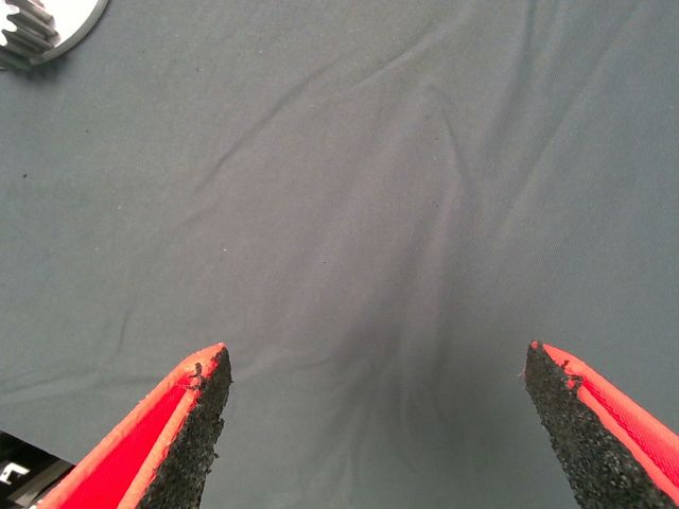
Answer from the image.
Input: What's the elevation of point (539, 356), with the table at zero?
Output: 15.6 centimeters
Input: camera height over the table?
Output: 24.1 centimeters
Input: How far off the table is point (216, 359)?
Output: 15.8 centimeters
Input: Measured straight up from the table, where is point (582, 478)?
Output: 17.2 centimeters
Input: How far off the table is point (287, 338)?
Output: 0.0 centimeters
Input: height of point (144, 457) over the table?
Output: 18.0 centimeters
